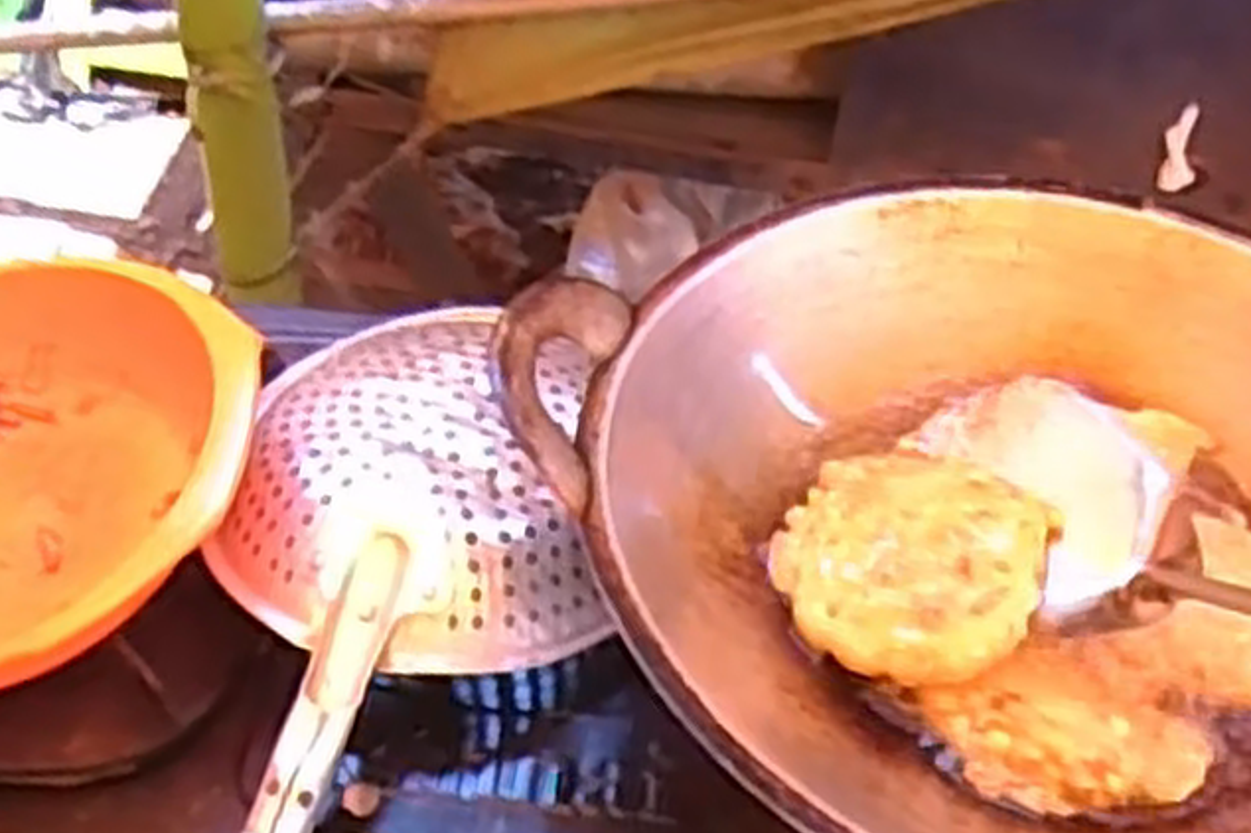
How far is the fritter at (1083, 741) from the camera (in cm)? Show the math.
Edges: (947, 684), (1182, 803)
Actual size ≈ 8.7 cm
Size in pixels = √((1182 - 947)² + (803 - 684)²) = 263 px
Focal length ≈ 1470 px
Depth = focal length × actual size / size in pixels = 1470 × 8.7 / 263 = 48.6 cm
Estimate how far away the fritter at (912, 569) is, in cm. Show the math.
Edges: (766, 563), (1047, 563)
Actual size ≈ 9.9 cm
Size in pixels = 1047 - 766 = 281 px
Depth = focal length × actual size / size in pixels = 1470 × 9.9 / 281 = 51.8 cm
